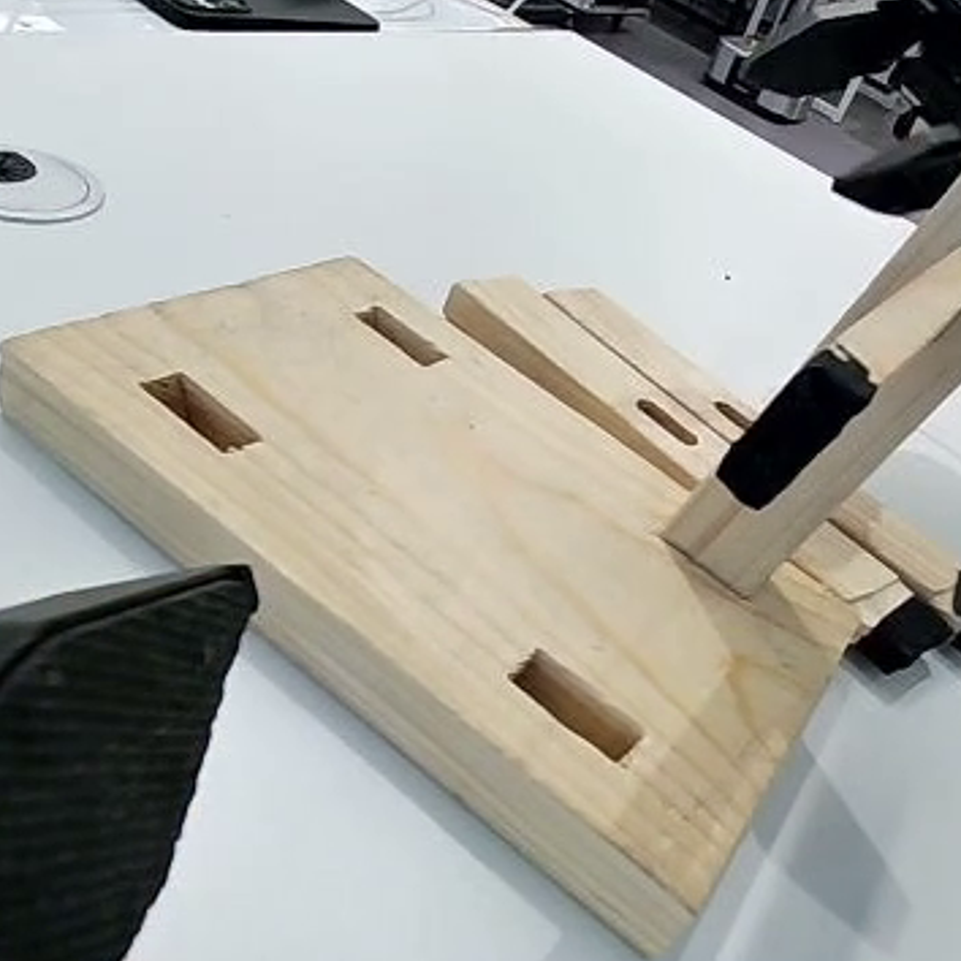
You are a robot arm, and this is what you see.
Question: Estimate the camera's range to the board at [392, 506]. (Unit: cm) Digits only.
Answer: 23.3

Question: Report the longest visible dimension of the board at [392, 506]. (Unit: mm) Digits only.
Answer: 232

